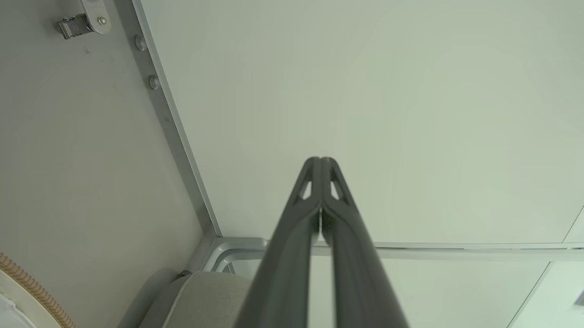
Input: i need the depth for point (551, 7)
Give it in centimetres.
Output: Roughly 42.1 cm.
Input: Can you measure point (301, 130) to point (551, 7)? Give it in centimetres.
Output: Roughly 56.2 cm.
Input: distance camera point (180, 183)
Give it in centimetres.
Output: Roughly 87.2 cm.
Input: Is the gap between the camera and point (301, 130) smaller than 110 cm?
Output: Yes.
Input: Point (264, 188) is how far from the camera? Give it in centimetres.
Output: Roughly 82.5 cm.
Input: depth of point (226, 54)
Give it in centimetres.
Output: Roughly 60.4 cm.
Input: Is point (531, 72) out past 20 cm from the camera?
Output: Yes.
